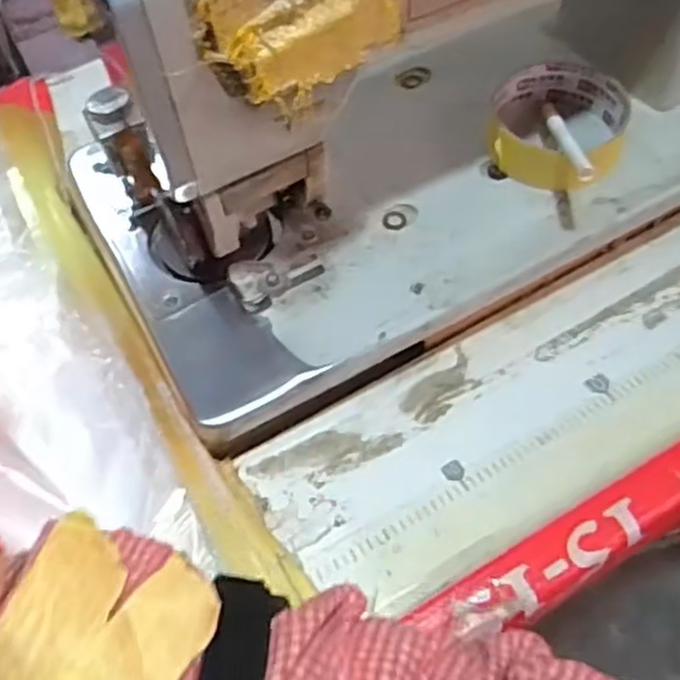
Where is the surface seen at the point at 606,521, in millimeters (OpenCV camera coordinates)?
(137, 93, 402)

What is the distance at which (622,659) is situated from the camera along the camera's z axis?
116.3cm

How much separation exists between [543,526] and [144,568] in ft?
0.735

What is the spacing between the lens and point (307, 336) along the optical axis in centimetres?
41.3

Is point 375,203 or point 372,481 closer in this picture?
point 372,481

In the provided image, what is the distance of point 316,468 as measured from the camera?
16.76 inches

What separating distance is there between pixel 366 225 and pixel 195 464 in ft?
0.558

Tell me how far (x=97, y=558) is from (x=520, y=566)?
0.223 meters

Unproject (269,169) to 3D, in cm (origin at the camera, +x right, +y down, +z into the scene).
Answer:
(-3.5, -8.5, 36.9)

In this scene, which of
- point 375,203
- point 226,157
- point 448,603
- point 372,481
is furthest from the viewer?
point 375,203

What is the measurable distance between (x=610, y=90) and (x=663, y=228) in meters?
0.104

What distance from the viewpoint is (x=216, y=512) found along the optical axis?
0.389 m

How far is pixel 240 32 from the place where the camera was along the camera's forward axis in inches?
11.22

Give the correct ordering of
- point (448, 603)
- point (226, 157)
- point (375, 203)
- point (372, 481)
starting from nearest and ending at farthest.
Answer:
point (226, 157)
point (448, 603)
point (372, 481)
point (375, 203)

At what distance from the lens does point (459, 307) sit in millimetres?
419

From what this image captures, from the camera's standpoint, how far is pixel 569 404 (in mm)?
441

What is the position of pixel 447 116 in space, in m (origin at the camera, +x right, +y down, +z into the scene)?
(0.072, -0.151, 0.505)

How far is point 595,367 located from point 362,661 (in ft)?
0.873

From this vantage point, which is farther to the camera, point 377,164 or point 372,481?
point 377,164

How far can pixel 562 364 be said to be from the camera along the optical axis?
0.457 metres

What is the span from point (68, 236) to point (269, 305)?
0.155m

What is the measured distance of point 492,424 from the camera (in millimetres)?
438

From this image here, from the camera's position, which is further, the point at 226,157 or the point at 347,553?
the point at 347,553
